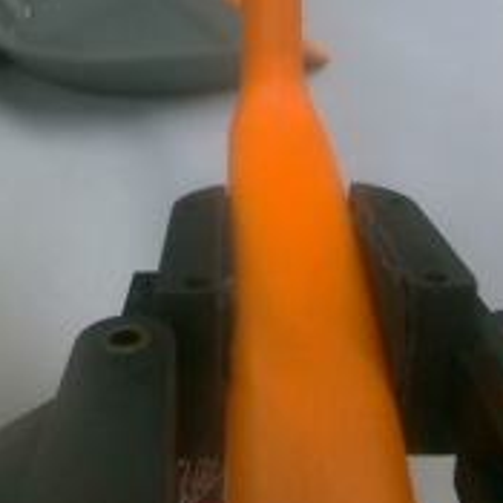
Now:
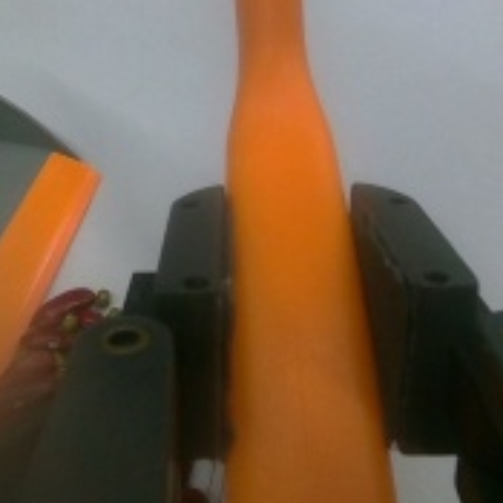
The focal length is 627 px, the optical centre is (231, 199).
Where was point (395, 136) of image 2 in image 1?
out of view
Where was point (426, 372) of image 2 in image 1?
on the gripper
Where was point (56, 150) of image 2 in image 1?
hidden
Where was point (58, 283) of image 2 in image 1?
hidden
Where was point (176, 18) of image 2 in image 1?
[409, 109]
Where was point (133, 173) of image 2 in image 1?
hidden
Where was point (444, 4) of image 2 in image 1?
out of view
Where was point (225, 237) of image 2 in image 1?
on the gripper
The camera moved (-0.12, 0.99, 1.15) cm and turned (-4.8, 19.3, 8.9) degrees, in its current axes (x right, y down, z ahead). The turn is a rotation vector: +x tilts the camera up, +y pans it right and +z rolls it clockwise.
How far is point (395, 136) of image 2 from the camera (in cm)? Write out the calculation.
Same point in image 1: out of view, so can't triangulate
Estimated depth ~ 22.7 cm
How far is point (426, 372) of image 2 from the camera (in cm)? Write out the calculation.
Same point in image 1: it moves with the camera, so can't triangulate
Estimated depth ~ 7.6 cm
